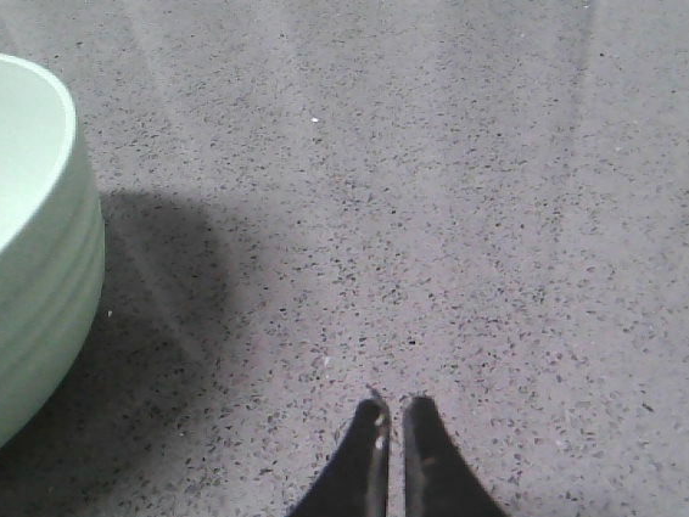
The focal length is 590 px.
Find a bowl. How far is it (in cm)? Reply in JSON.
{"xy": [49, 215], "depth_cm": 16.8}
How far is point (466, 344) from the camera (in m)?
0.240
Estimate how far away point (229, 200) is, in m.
0.319
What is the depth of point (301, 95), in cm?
39.0
